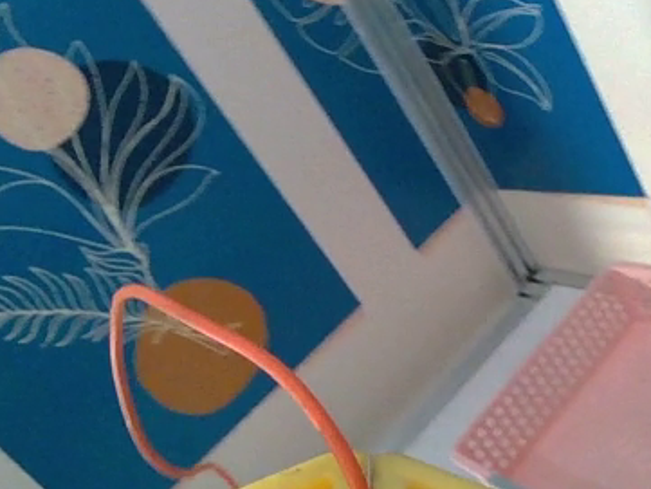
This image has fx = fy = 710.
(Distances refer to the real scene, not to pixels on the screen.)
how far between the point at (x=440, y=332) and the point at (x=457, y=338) 3.2 cm
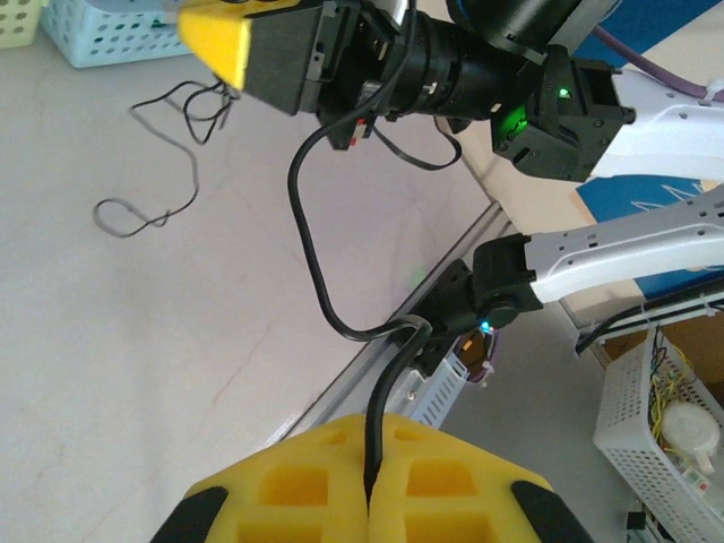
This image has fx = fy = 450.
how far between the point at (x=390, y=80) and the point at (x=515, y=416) 52.6 cm
